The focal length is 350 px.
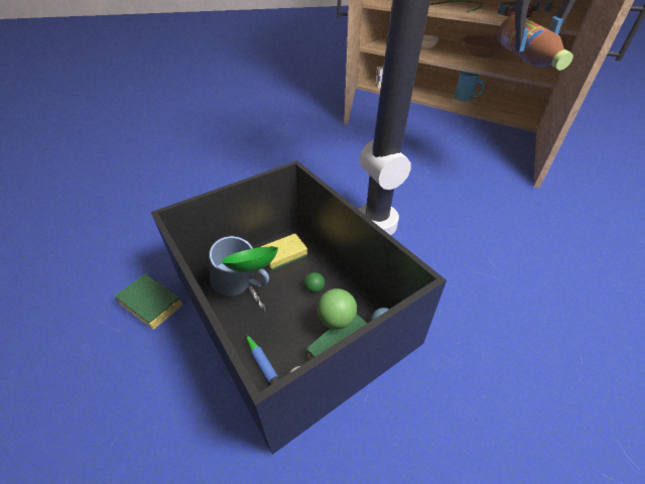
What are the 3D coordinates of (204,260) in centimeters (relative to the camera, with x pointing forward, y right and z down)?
(72.9, -24.6, 3.9)

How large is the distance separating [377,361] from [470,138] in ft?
3.009

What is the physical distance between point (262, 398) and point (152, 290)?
1.297 feet

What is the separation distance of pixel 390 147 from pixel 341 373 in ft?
1.391

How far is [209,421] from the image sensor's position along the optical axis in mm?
519

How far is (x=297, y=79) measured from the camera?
5.171 feet

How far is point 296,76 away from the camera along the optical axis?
1605 mm

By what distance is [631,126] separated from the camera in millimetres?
1216

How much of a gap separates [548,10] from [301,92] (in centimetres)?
89.8

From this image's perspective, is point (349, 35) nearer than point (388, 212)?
No

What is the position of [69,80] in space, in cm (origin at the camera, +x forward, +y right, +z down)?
(158.2, -114.5, -73.1)

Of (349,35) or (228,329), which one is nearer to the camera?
(228,329)

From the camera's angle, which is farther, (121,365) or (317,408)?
(121,365)

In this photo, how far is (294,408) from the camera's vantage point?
17.27 inches

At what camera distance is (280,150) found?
110.5cm

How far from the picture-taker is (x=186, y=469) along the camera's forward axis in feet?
1.558

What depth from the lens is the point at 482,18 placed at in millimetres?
1100

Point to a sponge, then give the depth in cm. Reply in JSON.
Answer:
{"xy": [149, 300], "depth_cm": 64.7}

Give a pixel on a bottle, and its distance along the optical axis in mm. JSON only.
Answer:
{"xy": [535, 44], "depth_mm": 661}

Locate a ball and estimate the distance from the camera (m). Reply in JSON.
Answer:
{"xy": [314, 282], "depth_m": 0.663}
